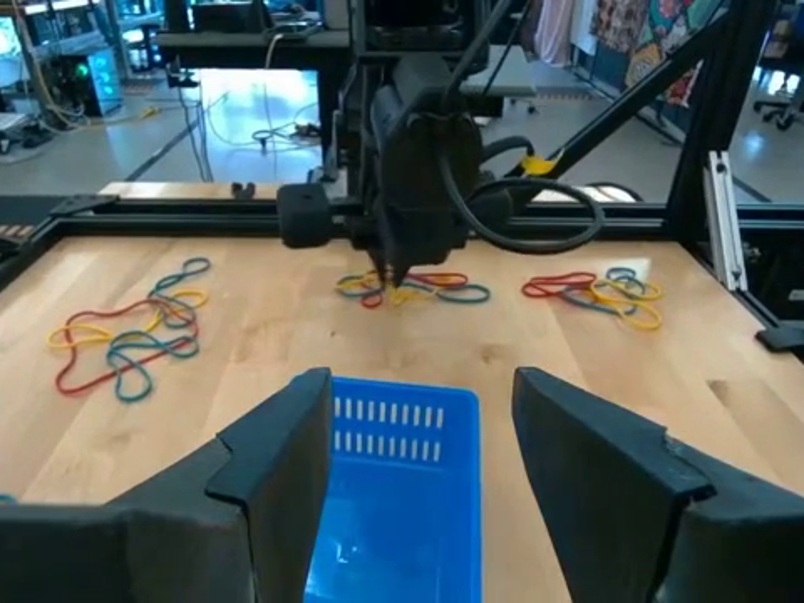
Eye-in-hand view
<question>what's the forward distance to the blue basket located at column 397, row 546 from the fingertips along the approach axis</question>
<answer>About 0.138 metres.</answer>
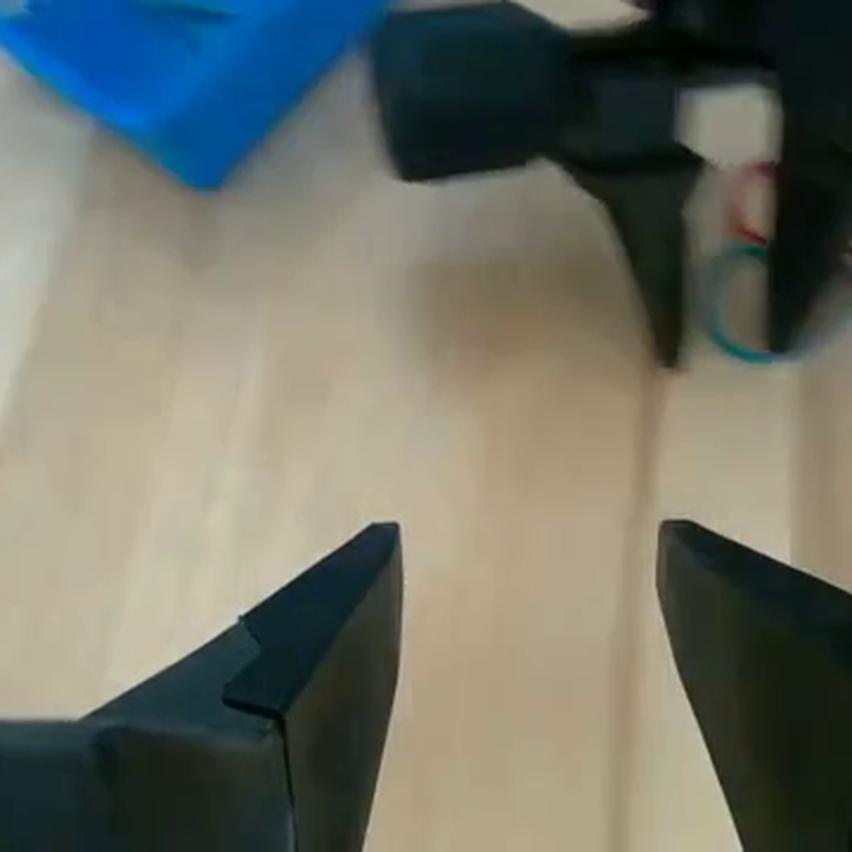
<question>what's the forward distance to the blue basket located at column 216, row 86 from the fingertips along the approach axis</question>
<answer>About 0.125 metres.</answer>
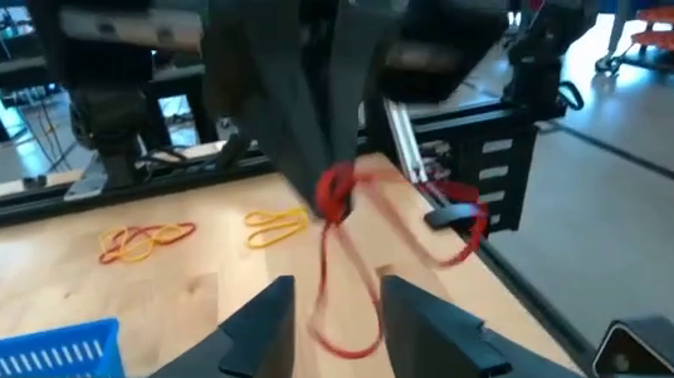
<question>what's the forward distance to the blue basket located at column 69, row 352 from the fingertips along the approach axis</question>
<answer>About 0.130 metres.</answer>
